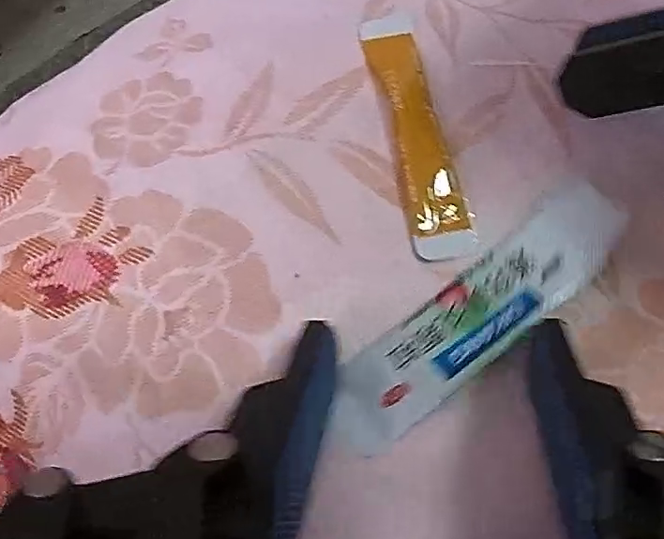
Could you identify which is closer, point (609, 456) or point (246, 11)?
point (609, 456)

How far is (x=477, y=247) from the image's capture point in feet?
0.347

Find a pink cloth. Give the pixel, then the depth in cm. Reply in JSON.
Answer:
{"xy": [162, 217], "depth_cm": 11.6}

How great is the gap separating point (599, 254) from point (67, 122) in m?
0.127

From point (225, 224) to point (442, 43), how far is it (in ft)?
0.221

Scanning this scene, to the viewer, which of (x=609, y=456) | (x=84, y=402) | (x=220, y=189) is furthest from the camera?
(x=220, y=189)

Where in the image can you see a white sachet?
(483, 327)

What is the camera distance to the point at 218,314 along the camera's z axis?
4.09 inches

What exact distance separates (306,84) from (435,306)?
6.1 cm

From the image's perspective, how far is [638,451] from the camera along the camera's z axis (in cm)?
6.9

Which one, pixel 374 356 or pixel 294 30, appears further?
pixel 294 30

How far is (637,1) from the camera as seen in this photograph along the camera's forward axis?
0.129 metres

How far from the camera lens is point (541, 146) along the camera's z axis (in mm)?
114

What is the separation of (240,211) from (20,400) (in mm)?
60

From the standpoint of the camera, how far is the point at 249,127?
0.407ft

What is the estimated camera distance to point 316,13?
0.453ft

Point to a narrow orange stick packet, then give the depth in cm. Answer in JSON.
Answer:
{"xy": [417, 140], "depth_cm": 11.8}

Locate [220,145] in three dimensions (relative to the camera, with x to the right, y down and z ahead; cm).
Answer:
(-2.5, -2.6, 12.3)

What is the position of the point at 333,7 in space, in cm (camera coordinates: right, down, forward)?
(-0.1, -6.7, 13.8)

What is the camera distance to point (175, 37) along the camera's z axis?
140 millimetres
